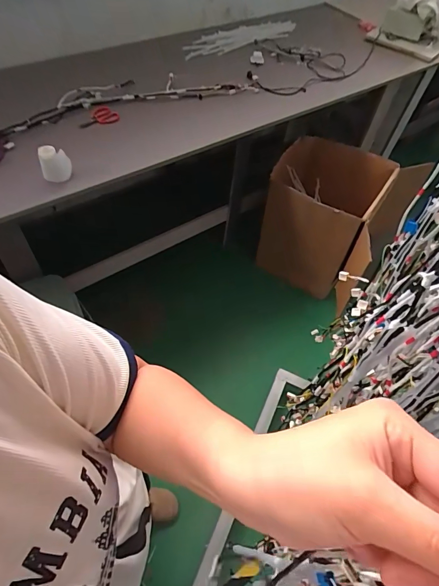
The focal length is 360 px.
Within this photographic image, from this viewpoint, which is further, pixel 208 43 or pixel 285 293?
pixel 285 293

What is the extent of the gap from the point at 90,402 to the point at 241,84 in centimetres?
144.9

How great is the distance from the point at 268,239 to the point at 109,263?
826 mm

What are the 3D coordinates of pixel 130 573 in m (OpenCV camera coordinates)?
(-0.112, 0.356, 0.451)

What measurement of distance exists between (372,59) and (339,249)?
91.3cm

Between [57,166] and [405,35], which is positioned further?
[405,35]

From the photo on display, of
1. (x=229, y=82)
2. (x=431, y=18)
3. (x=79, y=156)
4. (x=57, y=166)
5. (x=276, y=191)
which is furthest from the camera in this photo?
(x=431, y=18)

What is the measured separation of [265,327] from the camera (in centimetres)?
220.8

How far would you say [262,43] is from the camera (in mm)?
1621

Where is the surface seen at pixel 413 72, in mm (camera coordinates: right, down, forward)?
(921, -1047, 1686)

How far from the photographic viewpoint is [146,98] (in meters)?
1.348

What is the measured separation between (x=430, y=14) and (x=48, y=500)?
238.9 cm

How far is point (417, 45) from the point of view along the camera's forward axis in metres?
1.850

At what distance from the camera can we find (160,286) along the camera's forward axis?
223.3 centimetres

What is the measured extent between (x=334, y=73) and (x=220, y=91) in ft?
1.870

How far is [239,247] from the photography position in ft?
6.756

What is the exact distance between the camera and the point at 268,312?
7.139 feet

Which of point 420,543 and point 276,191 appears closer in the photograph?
point 420,543

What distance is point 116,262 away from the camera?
65.67 inches

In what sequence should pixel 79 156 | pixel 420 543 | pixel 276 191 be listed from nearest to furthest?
pixel 420 543
pixel 79 156
pixel 276 191

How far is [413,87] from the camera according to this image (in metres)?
1.930

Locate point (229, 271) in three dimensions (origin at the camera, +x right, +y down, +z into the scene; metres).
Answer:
(0.059, -0.131, 2.149)

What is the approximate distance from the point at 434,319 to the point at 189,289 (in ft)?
5.958
